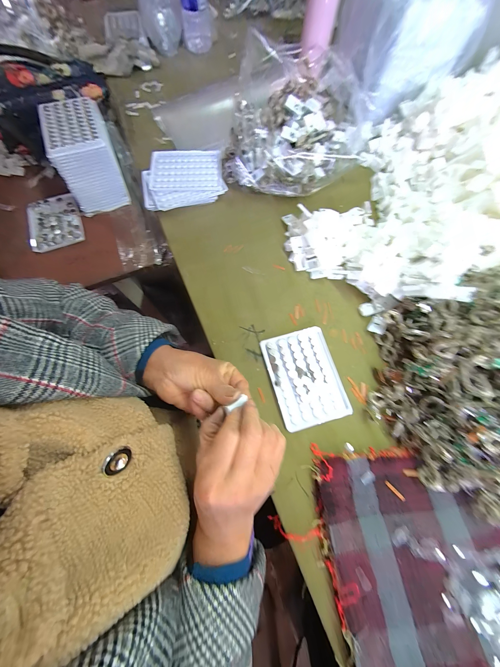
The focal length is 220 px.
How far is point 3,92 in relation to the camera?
13.97 inches

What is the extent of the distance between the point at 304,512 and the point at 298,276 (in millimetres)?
331

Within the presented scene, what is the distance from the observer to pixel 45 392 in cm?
16.7

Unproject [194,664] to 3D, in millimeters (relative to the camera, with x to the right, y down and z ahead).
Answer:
(-43, 258, 170)

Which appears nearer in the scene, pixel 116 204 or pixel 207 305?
pixel 207 305

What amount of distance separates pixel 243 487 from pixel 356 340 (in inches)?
10.33

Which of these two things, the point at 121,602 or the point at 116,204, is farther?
the point at 116,204

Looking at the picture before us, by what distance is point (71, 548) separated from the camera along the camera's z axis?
15.7 centimetres

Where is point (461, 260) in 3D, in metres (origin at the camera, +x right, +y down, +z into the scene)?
(0.278, -0.096, 0.288)

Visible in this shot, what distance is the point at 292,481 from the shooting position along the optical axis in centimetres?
27.6

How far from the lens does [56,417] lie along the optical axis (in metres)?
0.168

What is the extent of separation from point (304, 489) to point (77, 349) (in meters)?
0.307

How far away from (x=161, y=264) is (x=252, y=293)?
0.206 metres

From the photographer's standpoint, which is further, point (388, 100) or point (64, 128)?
point (388, 100)

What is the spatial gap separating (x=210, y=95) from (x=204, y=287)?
45.0cm

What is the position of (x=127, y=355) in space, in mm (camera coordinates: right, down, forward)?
(-145, 26, 260)

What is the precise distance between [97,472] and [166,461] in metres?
0.056

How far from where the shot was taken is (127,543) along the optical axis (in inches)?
6.79

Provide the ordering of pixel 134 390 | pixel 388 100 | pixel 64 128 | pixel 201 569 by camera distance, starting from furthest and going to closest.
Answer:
pixel 388 100 → pixel 64 128 → pixel 134 390 → pixel 201 569

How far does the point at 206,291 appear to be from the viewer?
0.358 metres

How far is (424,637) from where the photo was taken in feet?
0.743

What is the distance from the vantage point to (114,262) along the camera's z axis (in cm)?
42.8

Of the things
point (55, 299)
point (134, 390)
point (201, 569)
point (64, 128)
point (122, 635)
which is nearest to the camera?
point (122, 635)
